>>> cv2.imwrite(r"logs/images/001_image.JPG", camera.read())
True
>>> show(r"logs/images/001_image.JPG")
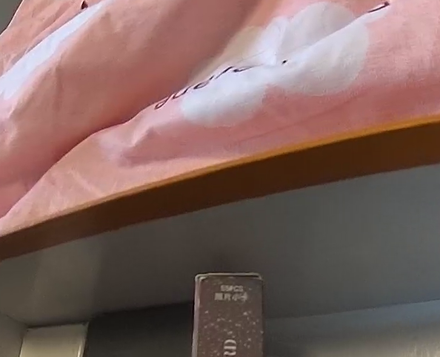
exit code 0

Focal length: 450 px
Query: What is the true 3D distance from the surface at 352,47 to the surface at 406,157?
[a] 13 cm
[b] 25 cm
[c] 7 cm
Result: [a] 13 cm
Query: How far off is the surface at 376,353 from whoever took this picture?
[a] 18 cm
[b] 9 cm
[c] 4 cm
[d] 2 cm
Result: [a] 18 cm
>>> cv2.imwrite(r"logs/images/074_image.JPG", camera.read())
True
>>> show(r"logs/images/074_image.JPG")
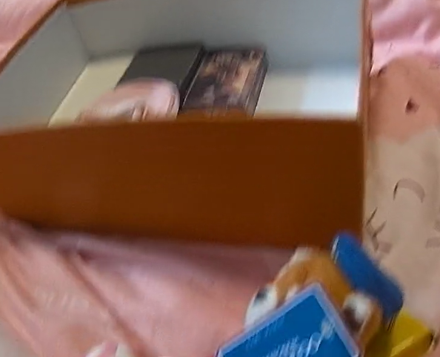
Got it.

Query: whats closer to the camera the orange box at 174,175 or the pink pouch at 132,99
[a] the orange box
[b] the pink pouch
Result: [a] the orange box
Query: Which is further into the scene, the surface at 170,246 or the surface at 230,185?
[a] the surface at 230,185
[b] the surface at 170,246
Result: [b] the surface at 170,246
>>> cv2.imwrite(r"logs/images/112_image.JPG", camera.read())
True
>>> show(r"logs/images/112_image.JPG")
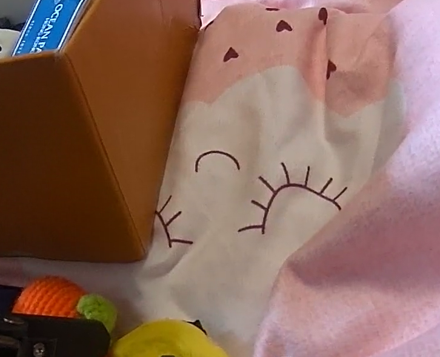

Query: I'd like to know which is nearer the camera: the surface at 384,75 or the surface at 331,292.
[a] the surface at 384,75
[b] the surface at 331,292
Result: [b] the surface at 331,292
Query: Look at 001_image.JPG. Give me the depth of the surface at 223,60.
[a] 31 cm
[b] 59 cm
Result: [a] 31 cm
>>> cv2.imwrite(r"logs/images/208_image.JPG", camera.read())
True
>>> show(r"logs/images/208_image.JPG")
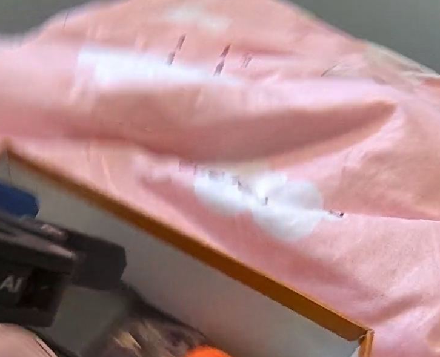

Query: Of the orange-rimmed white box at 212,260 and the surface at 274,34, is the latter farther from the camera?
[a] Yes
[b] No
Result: [a] Yes
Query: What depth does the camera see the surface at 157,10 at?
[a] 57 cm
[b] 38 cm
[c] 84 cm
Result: [c] 84 cm
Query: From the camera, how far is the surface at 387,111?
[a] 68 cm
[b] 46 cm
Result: [b] 46 cm
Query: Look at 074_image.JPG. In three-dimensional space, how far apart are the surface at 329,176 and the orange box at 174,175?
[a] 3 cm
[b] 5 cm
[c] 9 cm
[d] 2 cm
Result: [c] 9 cm
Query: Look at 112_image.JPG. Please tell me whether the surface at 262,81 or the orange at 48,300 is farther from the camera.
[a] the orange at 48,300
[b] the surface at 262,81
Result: [b] the surface at 262,81
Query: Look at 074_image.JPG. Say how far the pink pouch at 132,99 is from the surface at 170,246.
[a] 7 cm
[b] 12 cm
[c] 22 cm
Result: [b] 12 cm
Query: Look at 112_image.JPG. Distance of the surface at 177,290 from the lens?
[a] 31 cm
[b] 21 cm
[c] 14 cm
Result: [b] 21 cm
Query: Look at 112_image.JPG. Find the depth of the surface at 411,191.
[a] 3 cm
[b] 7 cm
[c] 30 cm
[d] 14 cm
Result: [d] 14 cm
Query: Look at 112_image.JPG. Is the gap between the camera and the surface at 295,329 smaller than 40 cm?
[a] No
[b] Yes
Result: [b] Yes
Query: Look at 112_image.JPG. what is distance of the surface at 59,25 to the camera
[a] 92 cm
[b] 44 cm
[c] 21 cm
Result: [c] 21 cm
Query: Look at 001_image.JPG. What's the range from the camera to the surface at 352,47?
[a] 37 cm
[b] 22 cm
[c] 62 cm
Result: [b] 22 cm
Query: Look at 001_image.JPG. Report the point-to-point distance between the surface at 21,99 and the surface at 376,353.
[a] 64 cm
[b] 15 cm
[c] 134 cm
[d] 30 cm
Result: [d] 30 cm
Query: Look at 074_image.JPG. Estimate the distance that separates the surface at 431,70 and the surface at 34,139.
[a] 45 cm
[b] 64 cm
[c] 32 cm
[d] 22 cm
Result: [c] 32 cm
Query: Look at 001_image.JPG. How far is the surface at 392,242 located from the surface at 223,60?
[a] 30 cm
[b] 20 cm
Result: [b] 20 cm
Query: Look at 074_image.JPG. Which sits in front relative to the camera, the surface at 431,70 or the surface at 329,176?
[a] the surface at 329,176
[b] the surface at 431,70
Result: [a] the surface at 329,176
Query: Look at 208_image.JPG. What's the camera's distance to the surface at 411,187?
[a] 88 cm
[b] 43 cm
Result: [b] 43 cm
